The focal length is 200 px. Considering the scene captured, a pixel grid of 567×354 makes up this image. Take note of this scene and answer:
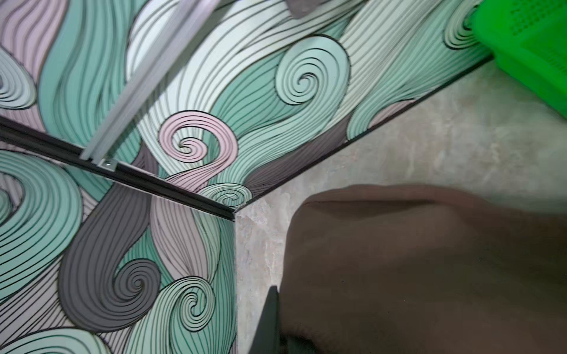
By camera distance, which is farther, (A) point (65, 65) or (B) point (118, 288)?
(B) point (118, 288)

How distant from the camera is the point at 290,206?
0.534 meters

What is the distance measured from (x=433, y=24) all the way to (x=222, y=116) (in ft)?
1.352

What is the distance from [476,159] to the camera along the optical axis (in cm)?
32.8

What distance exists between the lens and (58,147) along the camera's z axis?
1.305 ft

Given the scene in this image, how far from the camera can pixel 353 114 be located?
460 mm

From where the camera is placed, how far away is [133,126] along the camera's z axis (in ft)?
1.338

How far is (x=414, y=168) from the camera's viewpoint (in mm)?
381

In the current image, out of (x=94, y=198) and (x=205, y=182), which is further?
(x=205, y=182)

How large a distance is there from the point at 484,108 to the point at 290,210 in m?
0.422

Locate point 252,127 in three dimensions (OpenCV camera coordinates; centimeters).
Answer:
(-6.2, -11.7, 45.4)

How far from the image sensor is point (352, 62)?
37.3cm

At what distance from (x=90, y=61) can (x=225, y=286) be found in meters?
0.557

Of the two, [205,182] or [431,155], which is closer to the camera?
[431,155]

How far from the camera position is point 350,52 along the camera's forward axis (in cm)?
35.9

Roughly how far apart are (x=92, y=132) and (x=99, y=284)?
0.280 meters

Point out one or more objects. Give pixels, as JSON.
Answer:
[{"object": "brown fabric", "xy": [414, 260]}]

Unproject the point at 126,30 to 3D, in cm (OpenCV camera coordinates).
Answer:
(-22.0, -20.4, 28.6)
